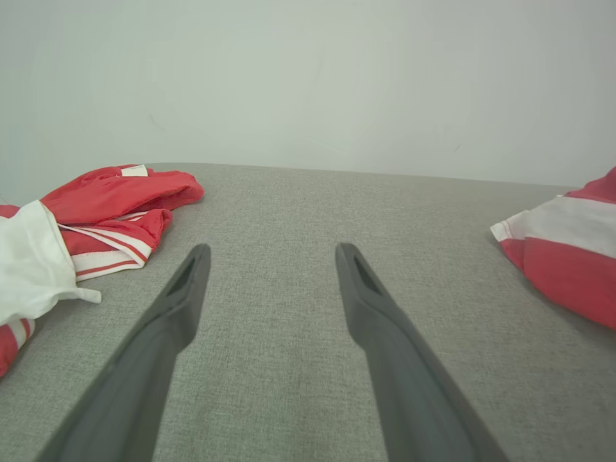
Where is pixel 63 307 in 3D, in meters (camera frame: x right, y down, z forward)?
(-0.189, 0.059, 0.213)

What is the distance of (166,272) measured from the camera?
0.820ft

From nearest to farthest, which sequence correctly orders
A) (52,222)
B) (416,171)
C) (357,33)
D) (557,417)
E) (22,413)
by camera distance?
(22,413) → (557,417) → (52,222) → (357,33) → (416,171)

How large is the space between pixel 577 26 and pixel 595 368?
1.886 ft

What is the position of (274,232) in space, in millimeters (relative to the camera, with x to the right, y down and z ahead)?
(-34, 2, 306)

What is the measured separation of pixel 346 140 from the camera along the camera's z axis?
622 mm

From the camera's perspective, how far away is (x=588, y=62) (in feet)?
1.81

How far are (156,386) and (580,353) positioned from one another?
271 mm

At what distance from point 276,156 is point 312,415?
1.758 ft

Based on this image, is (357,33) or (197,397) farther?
(357,33)

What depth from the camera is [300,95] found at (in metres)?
0.58

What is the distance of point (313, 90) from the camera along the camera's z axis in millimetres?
577

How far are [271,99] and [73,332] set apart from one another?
51.1 cm

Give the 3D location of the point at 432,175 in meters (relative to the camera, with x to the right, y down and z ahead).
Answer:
(0.246, -0.110, 0.655)

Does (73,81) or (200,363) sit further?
(73,81)

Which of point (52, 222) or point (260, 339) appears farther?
point (52, 222)

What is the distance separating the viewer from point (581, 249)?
249 mm

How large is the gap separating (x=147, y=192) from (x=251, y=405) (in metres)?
0.23

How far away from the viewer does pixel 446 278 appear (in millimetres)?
265

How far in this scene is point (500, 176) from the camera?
2.151 feet

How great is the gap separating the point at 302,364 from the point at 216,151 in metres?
0.54

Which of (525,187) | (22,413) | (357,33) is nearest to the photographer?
(22,413)

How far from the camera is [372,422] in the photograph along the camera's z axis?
0.17 meters
